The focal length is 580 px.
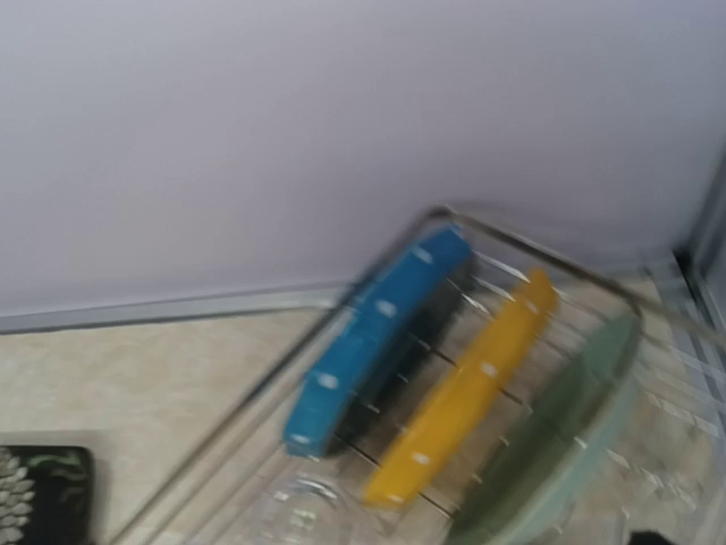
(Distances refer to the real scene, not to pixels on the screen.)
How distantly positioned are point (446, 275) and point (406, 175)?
166mm

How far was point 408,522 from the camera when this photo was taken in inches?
16.68

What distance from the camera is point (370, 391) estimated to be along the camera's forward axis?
1.147 ft

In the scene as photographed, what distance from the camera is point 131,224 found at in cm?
53.0

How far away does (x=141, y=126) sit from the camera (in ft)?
1.46

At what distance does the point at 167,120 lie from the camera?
1.447 ft

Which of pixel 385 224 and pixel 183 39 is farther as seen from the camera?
pixel 385 224

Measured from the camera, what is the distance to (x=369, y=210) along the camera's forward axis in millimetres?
519

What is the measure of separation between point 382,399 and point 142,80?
29.7 cm

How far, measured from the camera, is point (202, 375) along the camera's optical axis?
537 millimetres

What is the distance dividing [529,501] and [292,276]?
0.38 m

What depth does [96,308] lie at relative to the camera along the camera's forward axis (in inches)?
24.40

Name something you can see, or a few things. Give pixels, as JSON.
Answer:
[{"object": "teal plate", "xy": [567, 444]}]

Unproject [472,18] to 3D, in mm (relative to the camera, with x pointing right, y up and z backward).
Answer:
(79, 175, -376)

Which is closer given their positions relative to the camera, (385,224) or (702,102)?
(702,102)

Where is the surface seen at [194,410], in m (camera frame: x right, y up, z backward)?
(-0.150, -0.126, -0.514)

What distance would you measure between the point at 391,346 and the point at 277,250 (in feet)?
0.84

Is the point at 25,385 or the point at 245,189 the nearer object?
the point at 245,189
